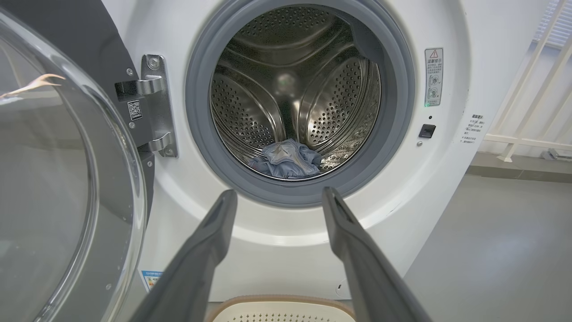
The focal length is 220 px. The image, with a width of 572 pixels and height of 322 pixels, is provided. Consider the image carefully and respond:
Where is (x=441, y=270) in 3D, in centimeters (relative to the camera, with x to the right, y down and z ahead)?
(45.5, 33.8, 61.7)

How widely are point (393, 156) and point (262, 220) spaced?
9.64 inches

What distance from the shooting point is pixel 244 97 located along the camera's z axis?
60.2 centimetres

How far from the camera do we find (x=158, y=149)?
283 mm

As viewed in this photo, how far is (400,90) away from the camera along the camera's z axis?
295mm

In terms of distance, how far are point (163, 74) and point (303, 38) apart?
0.37 m

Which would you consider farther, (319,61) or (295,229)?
(319,61)

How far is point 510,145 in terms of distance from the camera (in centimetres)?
113.1

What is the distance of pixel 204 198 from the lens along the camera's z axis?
35.1 cm

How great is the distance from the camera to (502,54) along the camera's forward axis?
0.27m

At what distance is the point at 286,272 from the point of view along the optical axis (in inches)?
17.16

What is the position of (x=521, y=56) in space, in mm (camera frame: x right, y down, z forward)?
(310, -130, 267)

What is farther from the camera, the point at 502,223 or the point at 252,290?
the point at 502,223

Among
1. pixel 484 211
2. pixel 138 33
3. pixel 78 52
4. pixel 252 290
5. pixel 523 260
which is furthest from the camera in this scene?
pixel 484 211

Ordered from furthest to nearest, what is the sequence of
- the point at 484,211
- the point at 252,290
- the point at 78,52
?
the point at 484,211 → the point at 252,290 → the point at 78,52

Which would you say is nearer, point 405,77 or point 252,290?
point 405,77

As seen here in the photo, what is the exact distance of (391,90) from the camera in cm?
31.3

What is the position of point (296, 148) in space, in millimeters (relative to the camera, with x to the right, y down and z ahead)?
(24, -13, 460)

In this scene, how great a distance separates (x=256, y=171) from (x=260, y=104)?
0.810 feet

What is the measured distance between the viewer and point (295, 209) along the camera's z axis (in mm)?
385

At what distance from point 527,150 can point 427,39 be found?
150.7 cm

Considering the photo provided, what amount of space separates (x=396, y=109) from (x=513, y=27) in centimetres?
16.6

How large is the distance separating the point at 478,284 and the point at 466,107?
593 mm
